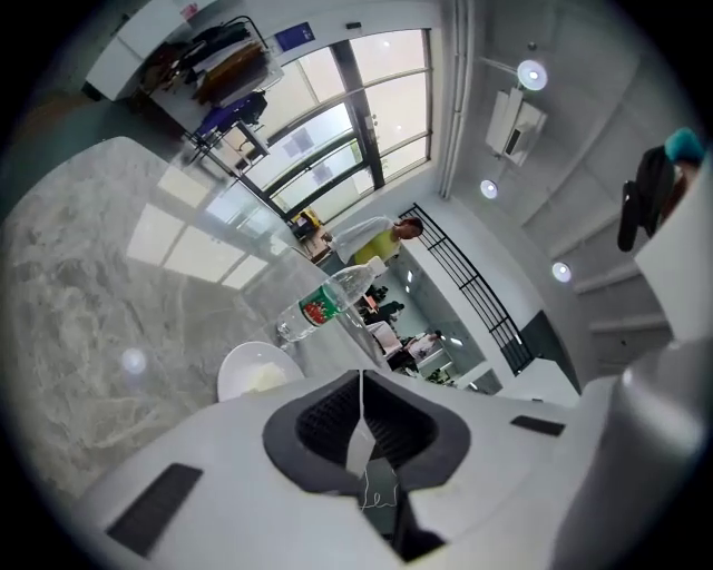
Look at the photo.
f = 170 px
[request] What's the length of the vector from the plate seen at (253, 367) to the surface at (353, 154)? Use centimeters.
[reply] 416.9 centimeters.
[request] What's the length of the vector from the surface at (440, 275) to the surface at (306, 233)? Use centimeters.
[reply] 372.5 centimeters.
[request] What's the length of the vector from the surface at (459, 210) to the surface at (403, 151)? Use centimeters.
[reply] 257.7 centimeters.
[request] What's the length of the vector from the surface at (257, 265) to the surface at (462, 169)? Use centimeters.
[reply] 632.2 centimeters.
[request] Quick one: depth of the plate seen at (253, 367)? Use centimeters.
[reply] 20.5 centimeters.
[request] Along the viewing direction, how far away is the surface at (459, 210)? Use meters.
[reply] 4.704 meters.
